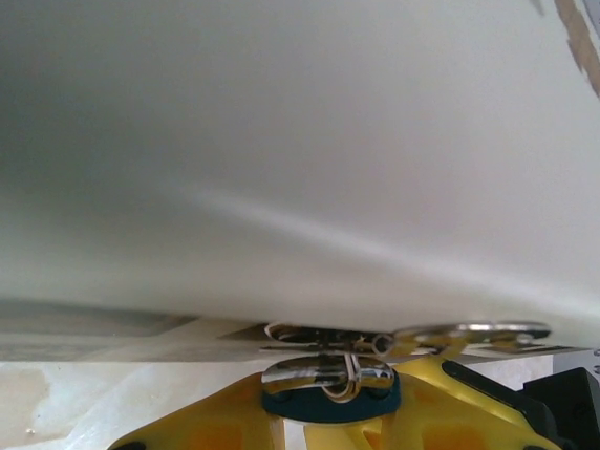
[request] In this image, is the item at column 315, row 405 narrower than 1 in? Reply YES or NO.
[reply] YES
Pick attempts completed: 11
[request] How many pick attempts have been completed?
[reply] A total of 11 pick attempts have been completed.
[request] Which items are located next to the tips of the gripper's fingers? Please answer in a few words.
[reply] Shiny metal pieces
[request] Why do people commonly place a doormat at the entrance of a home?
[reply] A doormat allows people to wipe dirt and moisture from their shoes before they enter.
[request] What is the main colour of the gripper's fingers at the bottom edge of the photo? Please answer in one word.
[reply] Yellow
[request] What's the range from the camera to the item at column 315, row 405, in inches? Roughly is fine.
[reply] 3 in
[request] Measure the item at column 315, row 405 for me, longest side. Answer in inches. Roughly is fine.
[reply] 1 in
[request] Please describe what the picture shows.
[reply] The picture shows a close view of a large, smooth, pale surface, with a gripper and some shiny metal pieces along its lower edge.
